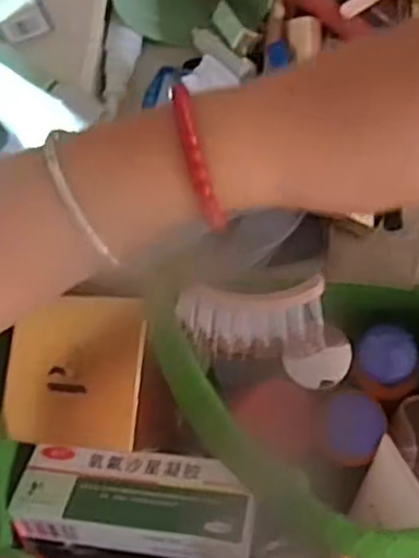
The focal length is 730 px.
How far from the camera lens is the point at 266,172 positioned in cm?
24.8

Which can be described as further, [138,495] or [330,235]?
[330,235]

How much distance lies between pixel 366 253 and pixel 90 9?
0.228 meters

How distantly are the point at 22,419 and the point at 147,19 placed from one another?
0.289m

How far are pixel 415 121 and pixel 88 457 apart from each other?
0.281 meters

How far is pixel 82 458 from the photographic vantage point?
1.400 ft

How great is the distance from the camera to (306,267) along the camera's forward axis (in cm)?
47.6

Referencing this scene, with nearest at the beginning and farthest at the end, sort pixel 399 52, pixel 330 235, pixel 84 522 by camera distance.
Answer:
pixel 399 52 → pixel 84 522 → pixel 330 235

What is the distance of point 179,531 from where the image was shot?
394 mm

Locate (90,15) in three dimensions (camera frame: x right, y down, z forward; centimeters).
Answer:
(-7.1, -15.6, 42.4)

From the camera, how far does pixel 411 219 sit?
1.502 feet

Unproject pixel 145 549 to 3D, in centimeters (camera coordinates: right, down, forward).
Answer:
(-3.3, 14.3, 40.1)

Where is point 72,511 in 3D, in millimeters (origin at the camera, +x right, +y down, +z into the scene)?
(-73, 124, 408)

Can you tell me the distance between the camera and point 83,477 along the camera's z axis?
1.377 feet

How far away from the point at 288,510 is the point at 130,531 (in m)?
0.127

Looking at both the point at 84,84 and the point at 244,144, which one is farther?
the point at 84,84

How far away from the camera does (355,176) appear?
24.7 centimetres

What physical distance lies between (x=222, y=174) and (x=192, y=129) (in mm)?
19

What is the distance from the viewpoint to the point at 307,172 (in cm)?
24.8

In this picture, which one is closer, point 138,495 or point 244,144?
point 244,144

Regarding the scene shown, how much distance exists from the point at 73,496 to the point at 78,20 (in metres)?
0.271

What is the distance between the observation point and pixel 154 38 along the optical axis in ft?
1.712

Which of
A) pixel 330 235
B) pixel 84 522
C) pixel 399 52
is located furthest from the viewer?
pixel 330 235
